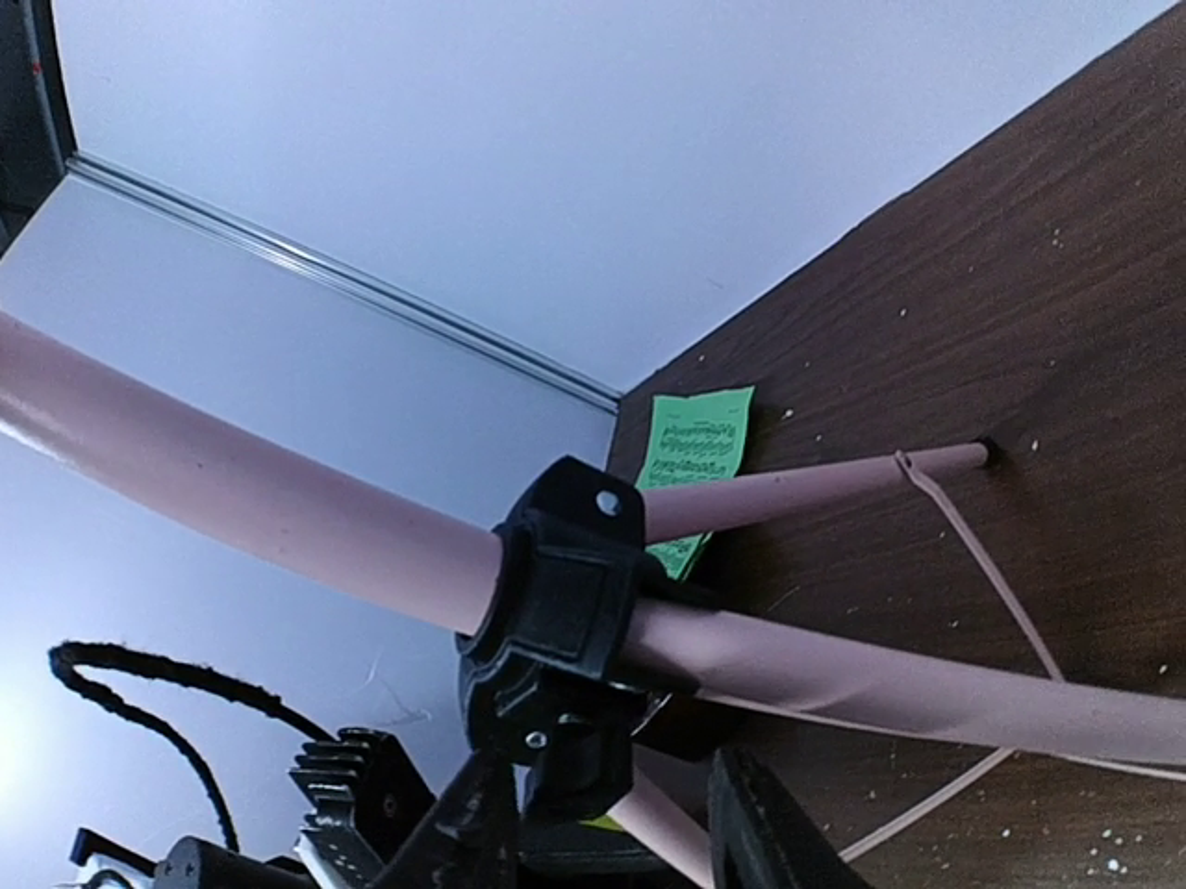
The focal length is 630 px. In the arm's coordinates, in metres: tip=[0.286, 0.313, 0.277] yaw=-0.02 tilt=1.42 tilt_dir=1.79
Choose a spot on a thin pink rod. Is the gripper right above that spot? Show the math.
Thin pink rod: pixel (282, 508)
Going straight down, the gripper lands at: (611, 777)
Error right in the picture: about 0.008 m (measured parallel to the ground, though from here the point appears left of the landing spot)
Error up in the picture: about 0.024 m
Picture right, in the arm's axes = (cos(yaw), sin(yaw)) = (cos(-0.02), sin(-0.02)) = (1.000, -0.020)
Picture up, in the arm's axes = (-sin(yaw), cos(yaw)) = (0.020, 1.000)
Move = error right * picture right + error up * picture up = 0.008 * (1.000, -0.020) + 0.024 * (0.020, 1.000) = (0.008, 0.024) m
Goal = tip + move = (0.286, 0.313) + (0.008, 0.024) = (0.294, 0.337) m
Length of the move = sqrt(0.008^2 + 0.024^2) = 0.025 m
Lined up (within 0.02 m)? 0.025 >= 0.02, so no
